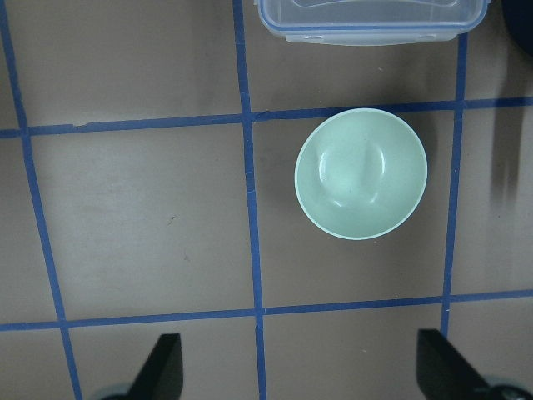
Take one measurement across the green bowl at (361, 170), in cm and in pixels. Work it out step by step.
True size ≈ 13.4 cm
Edge pixels: (361, 108), (361, 239)
Size in the image = 239 − 108 = 131 px
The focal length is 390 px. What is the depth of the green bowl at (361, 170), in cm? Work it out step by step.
Distance from the camera = focal length × true size / size in the image = 390 × 13.4 / 131 = 39.9 cm
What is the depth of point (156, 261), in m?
0.47
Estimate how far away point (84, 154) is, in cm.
43.3
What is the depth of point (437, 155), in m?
0.45
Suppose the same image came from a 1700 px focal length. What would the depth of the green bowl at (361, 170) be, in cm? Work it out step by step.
Distance from the camera = focal length × true size / size in the image = 1700 × 13.4 / 131 = 173.9 cm
